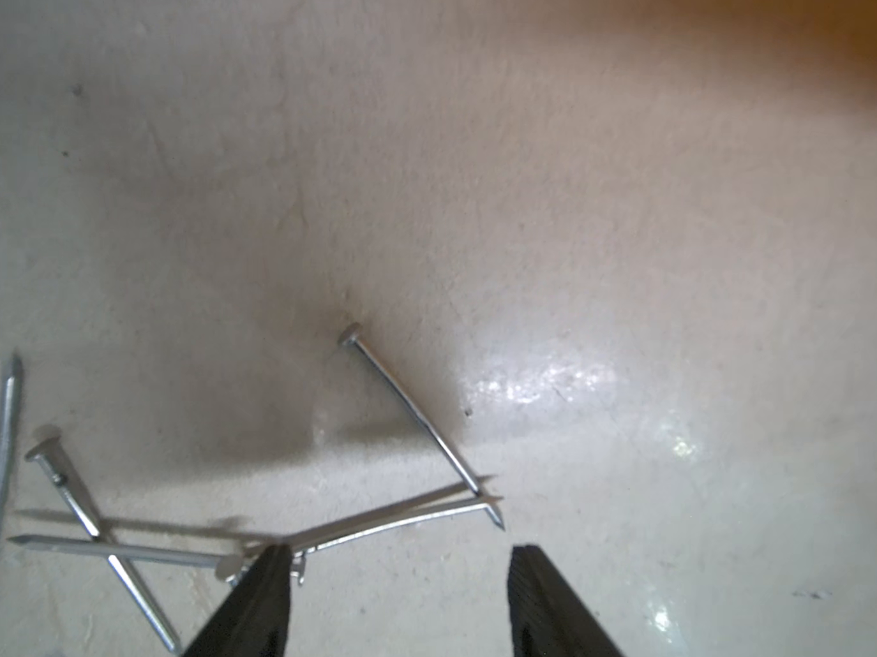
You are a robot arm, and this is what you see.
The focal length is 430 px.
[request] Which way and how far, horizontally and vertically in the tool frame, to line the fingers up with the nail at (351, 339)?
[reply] Left: 0.6 inches / up: 1.5 inches.
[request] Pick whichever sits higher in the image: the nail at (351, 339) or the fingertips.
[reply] The nail at (351, 339).
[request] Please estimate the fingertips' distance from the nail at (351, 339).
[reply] Around 2.0 inches.
